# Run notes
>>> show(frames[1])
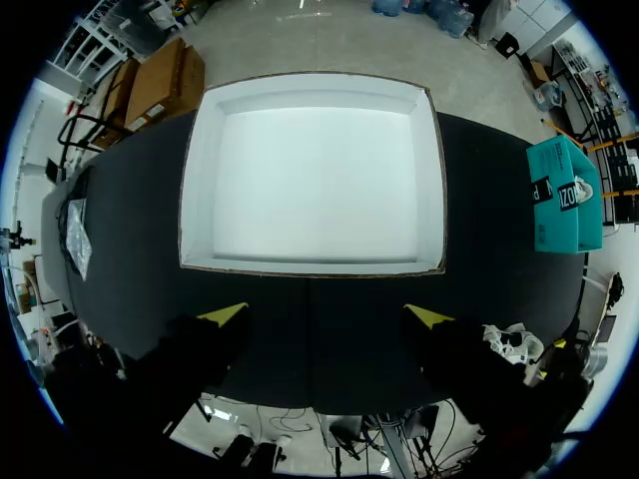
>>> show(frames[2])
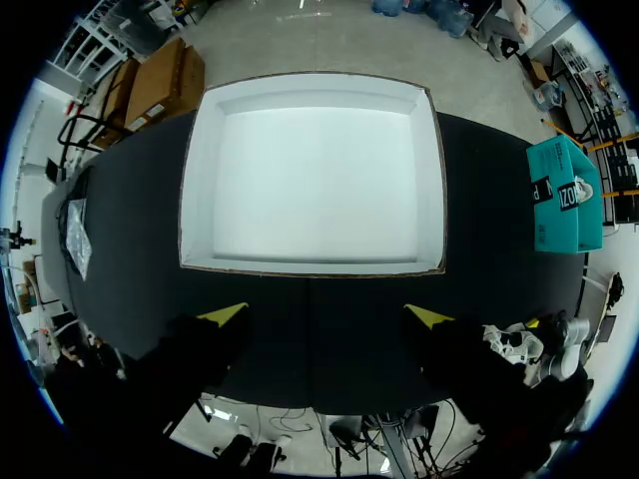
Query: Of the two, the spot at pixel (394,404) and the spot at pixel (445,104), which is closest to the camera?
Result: Of the spot at pixel (445,104) and the spot at pixel (394,404), the one nearer the lens is the spot at pixel (394,404).
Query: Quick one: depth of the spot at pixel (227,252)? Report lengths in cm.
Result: The z-distance from the camera to the spot at pixel (227,252) is 35.1 cm.
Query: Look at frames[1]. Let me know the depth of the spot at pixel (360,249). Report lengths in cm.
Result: The scene depth at the spot at pixel (360,249) is 34.9 cm.
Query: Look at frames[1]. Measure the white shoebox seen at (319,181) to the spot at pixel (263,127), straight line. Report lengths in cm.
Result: The 3D distance between the white shoebox seen at (319,181) and the spot at pixel (263,127) comes to 15.3 cm.
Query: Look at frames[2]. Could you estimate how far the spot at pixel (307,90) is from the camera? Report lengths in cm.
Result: The spot at pixel (307,90) lies at roughly 29.2 cm from the camera.
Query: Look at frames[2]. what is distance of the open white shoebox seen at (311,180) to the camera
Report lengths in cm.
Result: The open white shoebox seen at (311,180) sits 34.8 cm from the camera.
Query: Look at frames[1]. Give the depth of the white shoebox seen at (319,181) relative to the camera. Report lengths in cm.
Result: Along the camera's viewing axis, the white shoebox seen at (319,181) is 34.8 cm out.
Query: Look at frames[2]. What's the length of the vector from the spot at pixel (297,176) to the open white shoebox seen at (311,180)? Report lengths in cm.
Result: The straight-line distance between the spot at pixel (297,176) and the open white shoebox seen at (311,180) is 2.5 cm.
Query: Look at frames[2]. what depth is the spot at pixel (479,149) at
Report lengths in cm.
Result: As far as I can tell, the spot at pixel (479,149) is 34.4 cm from the camera.
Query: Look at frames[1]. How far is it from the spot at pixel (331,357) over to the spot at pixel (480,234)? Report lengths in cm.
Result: The distance of the spot at pixel (331,357) from the spot at pixel (480,234) is about 39.2 cm.
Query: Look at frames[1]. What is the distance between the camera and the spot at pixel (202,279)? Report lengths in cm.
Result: The range from the camera to the spot at pixel (202,279) is 35.8 cm.
